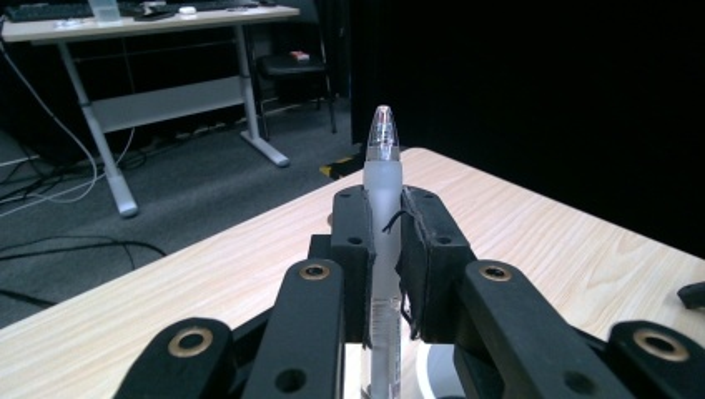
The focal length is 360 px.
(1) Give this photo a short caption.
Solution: Robot gripper holding a pen upright
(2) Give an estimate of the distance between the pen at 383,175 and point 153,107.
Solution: 2053 millimeters
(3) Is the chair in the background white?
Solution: No, the chair is dark.
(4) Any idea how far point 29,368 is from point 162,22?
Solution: 1313 millimeters
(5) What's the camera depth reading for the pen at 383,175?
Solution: 91 millimeters
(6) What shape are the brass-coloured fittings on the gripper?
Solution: Round rings
